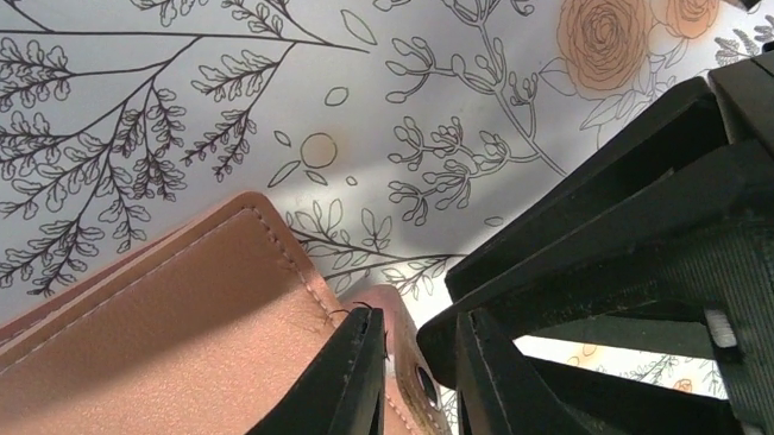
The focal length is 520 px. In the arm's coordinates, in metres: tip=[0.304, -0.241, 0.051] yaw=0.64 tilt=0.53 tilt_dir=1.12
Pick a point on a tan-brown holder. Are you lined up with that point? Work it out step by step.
Tan-brown holder: pixel (168, 353)
Where the gripper would land: (344, 254)
Offset right in the image ≈ -0.044 m
Offset up in the image ≈ -0.005 m
Image right, in the arm's axes = (cos(yaw), sin(yaw)) = (cos(0.64), sin(0.64)) = (0.802, 0.597)
Image up, in the arm's axes = (-sin(yaw), cos(yaw)) = (-0.597, 0.802)
Move = offset right × image right + offset up × image up = -0.044 × (0.802, 0.597) + (-0.005) × (-0.597, 0.802) = (-0.032, -0.030) m
Goal = tip + move = (0.304, -0.241) + (-0.032, -0.030) = (0.272, -0.271) m
Distance to move = √((-0.032)² + (-0.030)²) = 0.044 m
Lined up (within 0.02 m)? 0.044 ≥ 0.02, so no
